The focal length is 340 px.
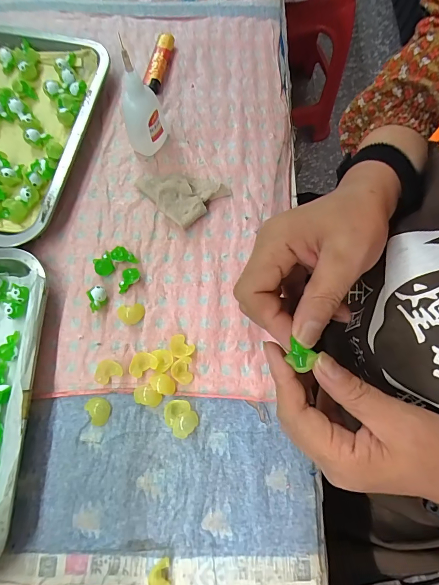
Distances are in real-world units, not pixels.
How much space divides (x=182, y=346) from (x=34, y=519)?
0.574 feet

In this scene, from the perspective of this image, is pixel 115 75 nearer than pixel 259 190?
No

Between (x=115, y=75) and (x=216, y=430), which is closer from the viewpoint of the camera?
(x=216, y=430)

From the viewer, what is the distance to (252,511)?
10.46 inches

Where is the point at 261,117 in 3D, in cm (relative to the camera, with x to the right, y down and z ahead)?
(4.6, -19.3, 37.6)

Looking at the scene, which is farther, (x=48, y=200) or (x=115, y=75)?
(x=115, y=75)

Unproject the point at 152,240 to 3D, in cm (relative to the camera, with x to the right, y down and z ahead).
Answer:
(-6.7, -5.1, 33.8)

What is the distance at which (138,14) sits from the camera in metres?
0.414

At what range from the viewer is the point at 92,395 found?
0.958 feet

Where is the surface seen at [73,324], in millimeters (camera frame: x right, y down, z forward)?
(-133, 29, 311)

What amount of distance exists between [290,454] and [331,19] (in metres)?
0.959

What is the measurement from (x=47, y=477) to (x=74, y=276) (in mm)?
172

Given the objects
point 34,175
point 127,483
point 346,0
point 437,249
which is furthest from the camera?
point 346,0

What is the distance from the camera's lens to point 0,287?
316 millimetres

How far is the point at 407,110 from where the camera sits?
0.878 ft

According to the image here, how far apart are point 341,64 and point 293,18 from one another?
306 mm

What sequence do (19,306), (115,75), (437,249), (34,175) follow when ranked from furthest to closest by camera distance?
1. (115,75)
2. (34,175)
3. (19,306)
4. (437,249)

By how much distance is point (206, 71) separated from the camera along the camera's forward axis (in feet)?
1.278

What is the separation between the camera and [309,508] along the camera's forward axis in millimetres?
267

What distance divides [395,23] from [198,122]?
4.740 ft

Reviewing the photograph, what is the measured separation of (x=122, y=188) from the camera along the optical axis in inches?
13.99

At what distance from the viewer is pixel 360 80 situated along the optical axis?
1.237 meters

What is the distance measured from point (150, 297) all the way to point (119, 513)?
0.177 meters
